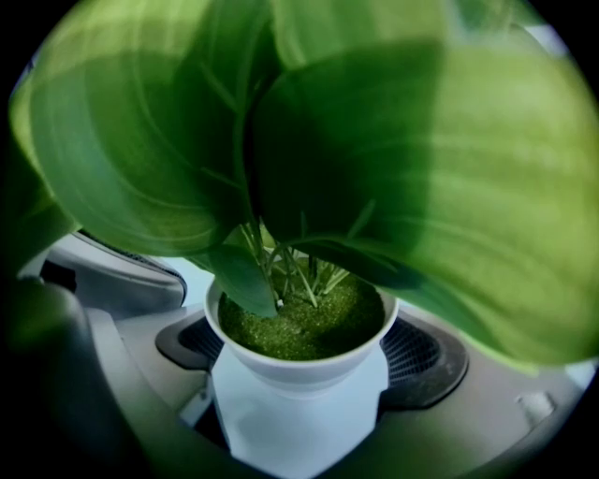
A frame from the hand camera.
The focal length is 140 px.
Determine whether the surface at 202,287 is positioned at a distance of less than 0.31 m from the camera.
Yes
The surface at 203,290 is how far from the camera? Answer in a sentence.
The surface at 203,290 is at a depth of 21 cm.
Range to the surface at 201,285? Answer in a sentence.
From where the picture was taken, the surface at 201,285 is about 23 cm away.
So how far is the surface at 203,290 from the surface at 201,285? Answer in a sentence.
distance from the surface at 203,290 to the surface at 201,285 is roughly 2 cm
